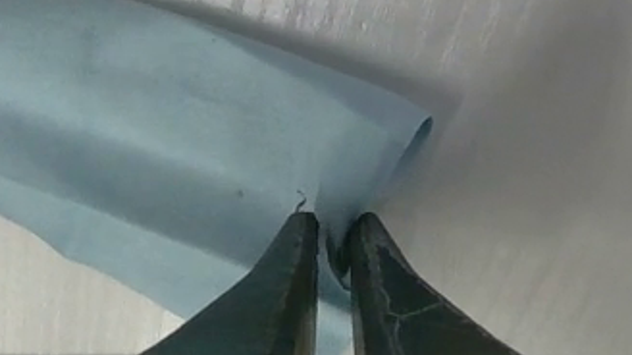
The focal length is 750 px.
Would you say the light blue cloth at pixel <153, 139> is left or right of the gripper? left
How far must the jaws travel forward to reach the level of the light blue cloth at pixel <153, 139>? approx. 20 mm
